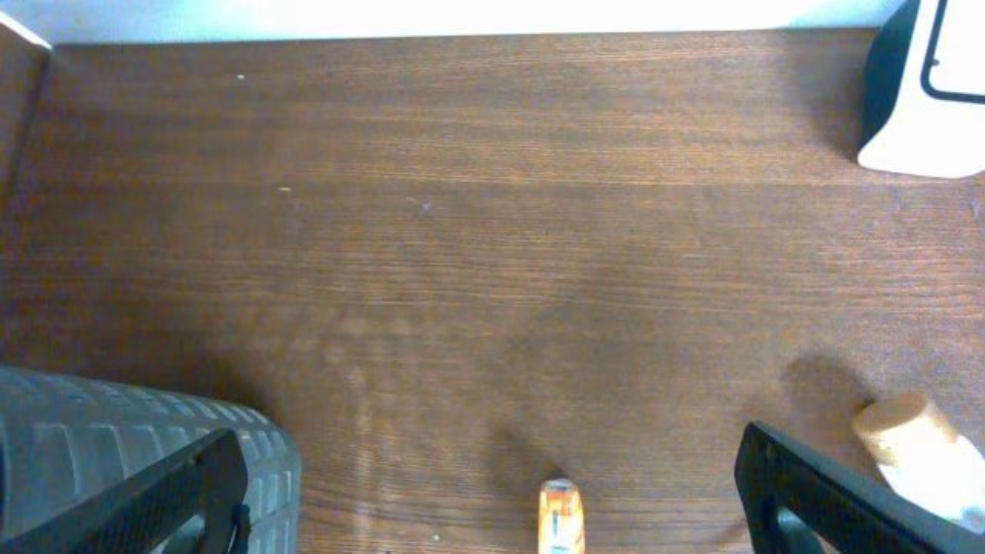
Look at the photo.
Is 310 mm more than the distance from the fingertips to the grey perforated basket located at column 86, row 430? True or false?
True.
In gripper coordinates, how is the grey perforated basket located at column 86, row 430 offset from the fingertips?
145 mm left, then 55 mm down, then 64 mm forward.
